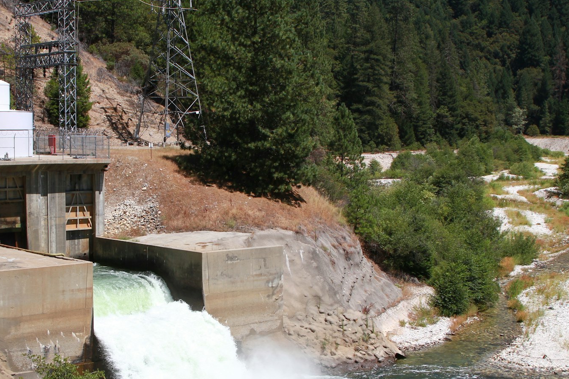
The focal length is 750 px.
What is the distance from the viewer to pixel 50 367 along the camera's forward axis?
14670 mm

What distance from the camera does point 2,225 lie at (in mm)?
24890

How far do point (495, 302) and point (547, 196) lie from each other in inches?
1236

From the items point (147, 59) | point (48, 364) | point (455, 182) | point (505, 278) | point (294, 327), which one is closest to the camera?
point (48, 364)

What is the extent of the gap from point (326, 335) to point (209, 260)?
194 inches

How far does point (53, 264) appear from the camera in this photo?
19.4 m

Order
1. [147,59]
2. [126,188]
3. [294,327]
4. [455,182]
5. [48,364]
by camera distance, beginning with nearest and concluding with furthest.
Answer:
1. [48,364]
2. [294,327]
3. [126,188]
4. [455,182]
5. [147,59]

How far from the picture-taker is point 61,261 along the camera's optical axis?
65.5 ft

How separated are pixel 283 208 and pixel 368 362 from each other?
8072 mm

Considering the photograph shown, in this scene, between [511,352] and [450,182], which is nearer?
[511,352]

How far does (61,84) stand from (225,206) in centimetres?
1523

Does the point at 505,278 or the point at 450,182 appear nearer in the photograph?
the point at 505,278

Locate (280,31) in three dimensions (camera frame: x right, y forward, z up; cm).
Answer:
(-17, 2972, 621)

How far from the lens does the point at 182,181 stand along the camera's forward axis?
30188 millimetres

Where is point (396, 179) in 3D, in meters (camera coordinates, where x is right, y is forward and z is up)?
(8.73, 59.42, 0.76)

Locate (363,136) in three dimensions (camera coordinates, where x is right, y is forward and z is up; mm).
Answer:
(8341, 80636, 5596)

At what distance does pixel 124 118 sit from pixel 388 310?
91.1 ft

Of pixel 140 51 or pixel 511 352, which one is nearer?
pixel 511 352

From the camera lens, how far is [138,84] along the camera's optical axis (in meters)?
55.9

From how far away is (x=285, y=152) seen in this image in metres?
29.7

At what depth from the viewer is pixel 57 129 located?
42.3m

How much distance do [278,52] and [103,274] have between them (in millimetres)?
12031

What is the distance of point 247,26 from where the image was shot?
101ft
